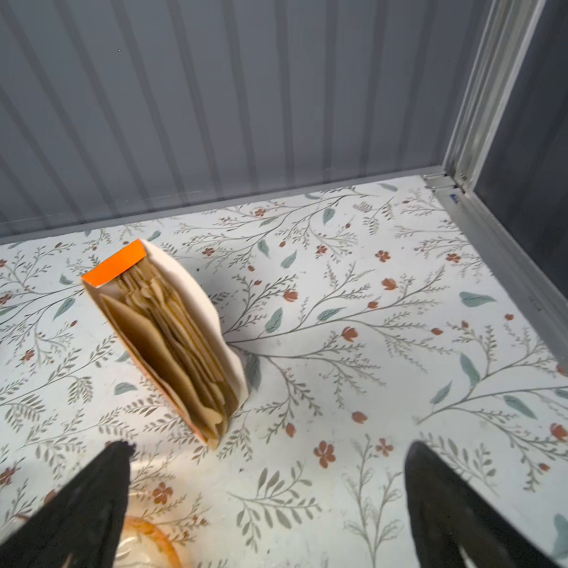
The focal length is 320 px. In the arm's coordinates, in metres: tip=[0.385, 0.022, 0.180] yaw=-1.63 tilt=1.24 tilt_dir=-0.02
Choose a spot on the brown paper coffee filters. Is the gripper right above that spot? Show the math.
Brown paper coffee filters: pixel (173, 340)
Going straight down, the gripper lands at: (292, 541)
Offset right in the image: about -0.078 m
Offset up in the image: about 0.107 m
Image right, in the arm's axes = (cos(yaw), sin(yaw)) = (cos(-1.63), sin(-1.63)) = (-0.059, -0.998)
Image up, in the arm's axes = (-sin(yaw), cos(yaw)) = (0.998, -0.059)
Move = offset right * image right + offset up * image up = -0.078 * (-0.059, -0.998) + 0.107 * (0.998, -0.059) = (0.111, 0.072) m
Goal = tip + move = (0.385, 0.022) + (0.111, 0.072) = (0.496, 0.094) m
Length of the move = sqrt(0.111^2 + 0.072^2) = 0.132 m
Lined up (within 0.02 m)? 0.132 >= 0.02, so no
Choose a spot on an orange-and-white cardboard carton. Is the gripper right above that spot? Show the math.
Orange-and-white cardboard carton: pixel (199, 298)
Going straight down, the gripper lands at: (292, 541)
Offset right in the image: about -0.060 m
Offset up in the image: about 0.134 m
Image right, in the arm's axes = (cos(yaw), sin(yaw)) = (cos(-1.63), sin(-1.63)) = (-0.059, -0.998)
Image up, in the arm's axes = (-sin(yaw), cos(yaw)) = (0.998, -0.059)
Move = offset right * image right + offset up * image up = -0.060 * (-0.059, -0.998) + 0.134 * (0.998, -0.059) = (0.137, 0.052) m
Goal = tip + move = (0.385, 0.022) + (0.137, 0.052) = (0.522, 0.074) m
Length of the move = sqrt(0.137^2 + 0.052^2) = 0.147 m
Lined up (within 0.02 m)? 0.147 >= 0.02, so no
